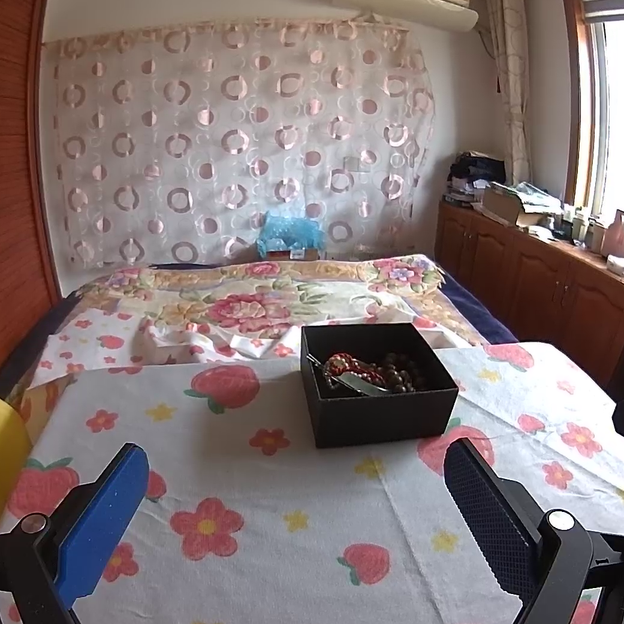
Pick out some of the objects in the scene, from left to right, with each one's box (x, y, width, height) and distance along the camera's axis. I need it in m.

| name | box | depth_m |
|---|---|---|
| floral bedspread | [28, 255, 456, 132] | 1.067 |
| patterned curtain | [43, 20, 391, 248] | 1.758 |
| blue plastic bag | [256, 215, 68, 45] | 2.099 |
| cardboard box | [266, 248, 54, 13] | 1.995 |
| black box | [301, 323, 157, 125] | 0.298 |
| wooden cabinet | [459, 218, 55, 100] | 1.815 |
| cardboard box | [483, 188, 65, 39] | 1.553 |
| wooden cabinet | [506, 239, 63, 103] | 1.423 |

